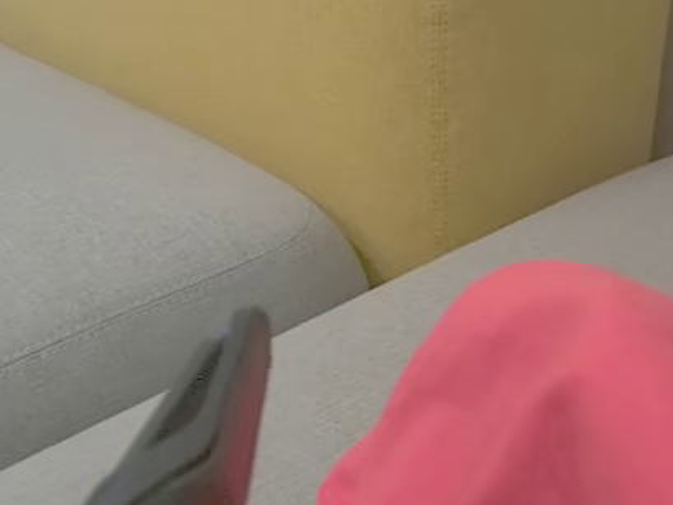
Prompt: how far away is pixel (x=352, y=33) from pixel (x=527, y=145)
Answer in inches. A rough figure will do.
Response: Best guess: 6 inches.

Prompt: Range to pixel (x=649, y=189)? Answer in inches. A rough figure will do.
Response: I'd say 22 inches.

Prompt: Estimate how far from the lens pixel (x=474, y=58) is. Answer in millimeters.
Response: Maybe 578 millimeters.

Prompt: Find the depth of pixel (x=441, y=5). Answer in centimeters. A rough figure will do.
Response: Depth: 56 centimeters.

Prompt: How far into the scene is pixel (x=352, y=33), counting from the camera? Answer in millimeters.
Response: Around 606 millimeters.

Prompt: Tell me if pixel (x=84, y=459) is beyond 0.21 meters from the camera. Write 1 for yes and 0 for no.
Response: 1

